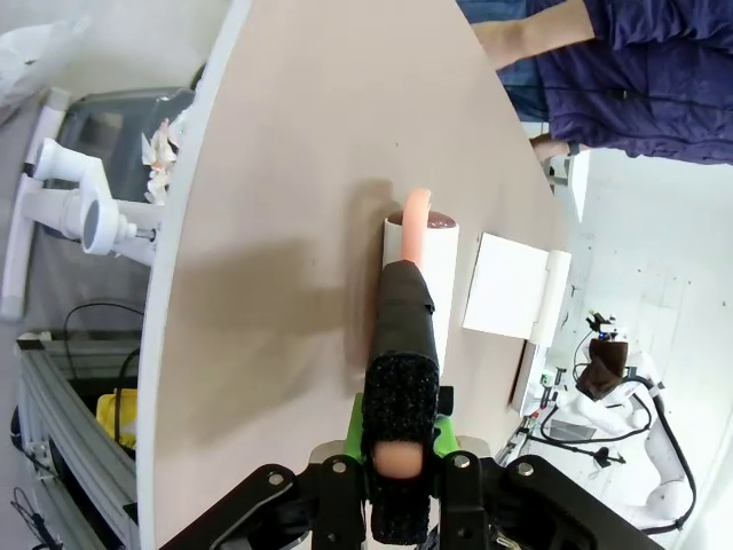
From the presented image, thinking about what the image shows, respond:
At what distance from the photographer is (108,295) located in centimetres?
84.1

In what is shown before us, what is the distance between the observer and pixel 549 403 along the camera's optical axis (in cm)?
207.6

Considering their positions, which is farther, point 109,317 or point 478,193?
point 109,317

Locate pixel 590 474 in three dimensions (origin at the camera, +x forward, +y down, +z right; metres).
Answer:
(3.089, 1.744, 2.017)

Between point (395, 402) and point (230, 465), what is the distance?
124 mm

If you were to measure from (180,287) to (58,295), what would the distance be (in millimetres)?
845

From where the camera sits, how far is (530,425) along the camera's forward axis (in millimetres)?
2307

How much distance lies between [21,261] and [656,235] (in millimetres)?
4112

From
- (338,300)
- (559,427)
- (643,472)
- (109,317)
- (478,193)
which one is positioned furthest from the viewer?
(643,472)

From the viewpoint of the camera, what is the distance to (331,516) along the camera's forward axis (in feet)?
0.26

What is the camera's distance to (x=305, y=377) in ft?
0.72

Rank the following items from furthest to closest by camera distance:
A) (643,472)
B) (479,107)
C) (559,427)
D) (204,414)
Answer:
1. (643,472)
2. (559,427)
3. (479,107)
4. (204,414)

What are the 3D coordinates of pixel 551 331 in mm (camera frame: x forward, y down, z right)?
(424, 55, 203)

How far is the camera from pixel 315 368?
0.22 meters

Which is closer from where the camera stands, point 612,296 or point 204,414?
point 204,414

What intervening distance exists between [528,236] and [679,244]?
3439 millimetres

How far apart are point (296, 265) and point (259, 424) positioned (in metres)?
0.08

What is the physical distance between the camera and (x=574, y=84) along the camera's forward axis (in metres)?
0.58

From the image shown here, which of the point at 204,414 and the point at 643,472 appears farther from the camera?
the point at 643,472

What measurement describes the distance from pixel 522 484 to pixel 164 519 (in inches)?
6.07

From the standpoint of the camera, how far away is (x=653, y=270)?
10.116ft

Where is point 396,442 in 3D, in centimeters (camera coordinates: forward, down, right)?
(10.0, 4.1, 0.8)

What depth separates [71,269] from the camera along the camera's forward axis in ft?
2.48
